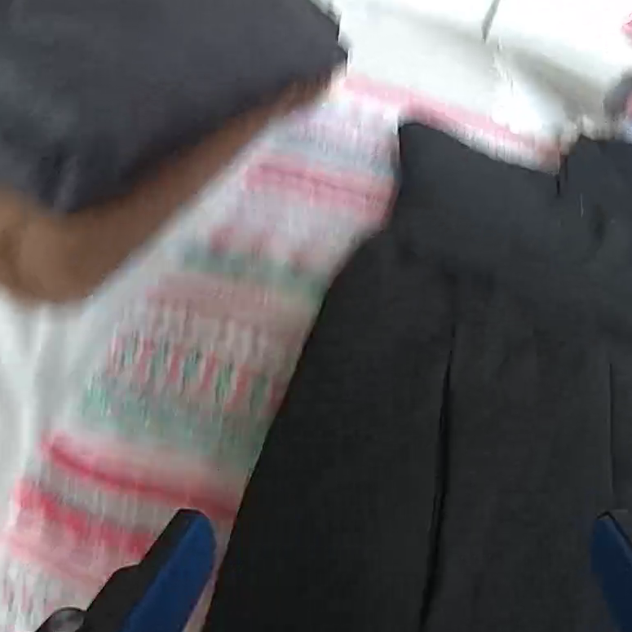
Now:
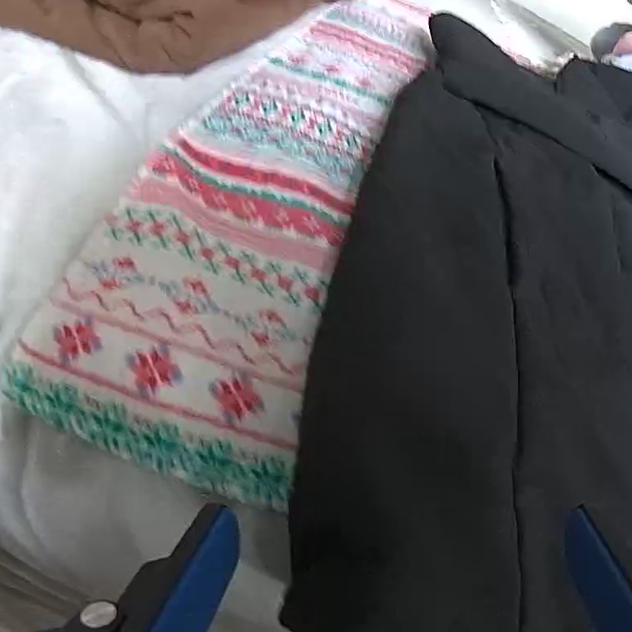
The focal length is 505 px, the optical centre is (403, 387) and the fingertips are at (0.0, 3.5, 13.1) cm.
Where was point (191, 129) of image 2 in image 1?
[68, 419]
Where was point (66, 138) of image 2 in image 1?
out of view
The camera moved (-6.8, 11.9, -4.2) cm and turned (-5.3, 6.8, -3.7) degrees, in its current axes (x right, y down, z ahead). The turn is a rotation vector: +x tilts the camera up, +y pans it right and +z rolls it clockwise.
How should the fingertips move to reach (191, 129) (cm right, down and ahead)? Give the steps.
Match in image 1: (68, 419)
Lens distortion: too large to triangulate
Depth ≈ 22.4 cm
Right of the camera ≈ -11.2 cm
Down from the camera ≈ -13.6 cm
Offset = (right, down, depth) − fingertips = (-11.2, -13.6, 22.4) − (0.0, 3.5, 13.1) = (-11.2, -17.1, 9.3) cm
Is that point where the fingertips would close? no
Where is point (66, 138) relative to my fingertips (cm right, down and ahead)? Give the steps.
Match in image 1: out of view, so can't triangulate
Depth ≈ 19.0 cm
Right of the camera ≈ -17.1 cm
Down from the camera ≈ -12.6 cm
Offset = (right, down, depth) − fingertips = (-17.1, -12.6, 19.0) − (0.0, 3.5, 13.1) = (-17.1, -16.1, 5.9) cm
Is that point where the fingertips would close? no
